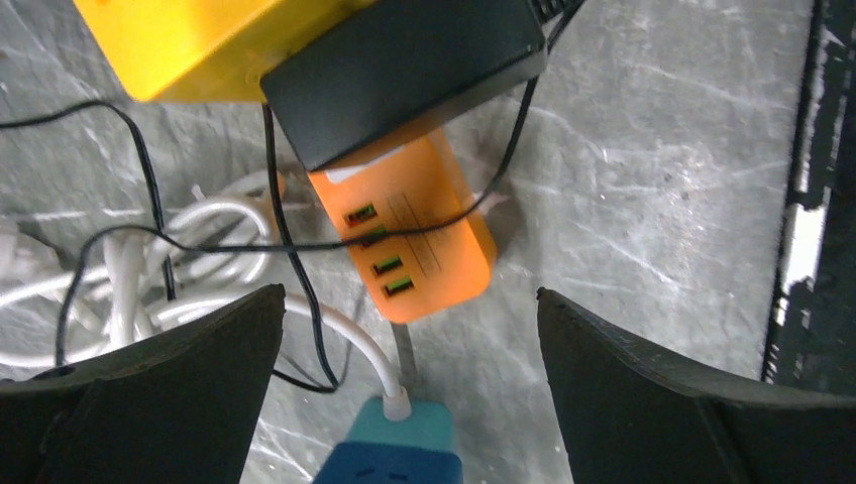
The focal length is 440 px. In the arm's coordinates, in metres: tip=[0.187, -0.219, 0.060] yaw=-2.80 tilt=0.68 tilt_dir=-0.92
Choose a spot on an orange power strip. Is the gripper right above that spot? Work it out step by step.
Orange power strip: pixel (445, 262)
Going straight down, the gripper lands at: (423, 278)
Error right in the image ≈ 0.008 m
Error up in the image ≈ 0.008 m
Image right, in the arm's axes = (cos(yaw), sin(yaw)) = (cos(-2.80), sin(-2.80)) = (-0.942, -0.335)
Image up, in the arm's axes = (-sin(yaw), cos(yaw)) = (0.335, -0.942)
Move = error right · image right + error up · image up = 0.008 · (-0.942, -0.335) + 0.008 · (0.335, -0.942) = (-0.005, -0.010) m
Target = tip + move = (0.187, -0.219) + (-0.005, -0.010) = (0.182, -0.229) m
Distance to move = √((-0.005)² + (-0.010)²) = 0.011 m
Lined up (within 0.02 m)? 0.011 < 0.02, so yes
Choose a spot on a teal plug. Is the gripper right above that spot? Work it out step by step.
Teal plug: pixel (399, 448)
Going straight down, the gripper lands at: (423, 278)
Error right in the image ≈ -0.010 m
Error up in the image ≈ -0.079 m
Image right, in the arm's axes = (cos(yaw), sin(yaw)) = (cos(-2.80), sin(-2.80)) = (-0.942, -0.335)
Image up, in the arm's axes = (-sin(yaw), cos(yaw)) = (0.335, -0.942)
Move = error right · image right + error up · image up = -0.010 · (-0.942, -0.335) + (-0.079) · (0.335, -0.942) = (-0.017, 0.078) m
Target = tip + move = (0.187, -0.219) + (-0.017, 0.078) = (0.170, -0.141) m
Distance to move = √((-0.017)² + 0.078²) = 0.080 m
Lined up (within 0.02 m)? 0.080 ≥ 0.02, so no
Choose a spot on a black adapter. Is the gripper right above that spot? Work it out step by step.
Black adapter: pixel (405, 72)
Going straight down, the gripper lands at: (423, 278)
Error right in the image ≈ 0.006 m, ignoring height (the point only appears left of the landing spot because of the viewpoint)
Error up in the image ≈ 0.069 m
Image right, in the arm's axes = (cos(yaw), sin(yaw)) = (cos(-2.80), sin(-2.80)) = (-0.942, -0.335)
Image up, in the arm's axes = (-sin(yaw), cos(yaw)) = (0.335, -0.942)
Move = error right · image right + error up · image up = 0.006 · (-0.942, -0.335) + 0.069 · (0.335, -0.942) = (0.017, -0.067) m
Target = tip + move = (0.187, -0.219) + (0.017, -0.067) = (0.204, -0.286) m
Distance to move = √(0.017² + (-0.067)²) = 0.069 m
Lined up (within 0.02 m)? 0.069 ≥ 0.02, so no
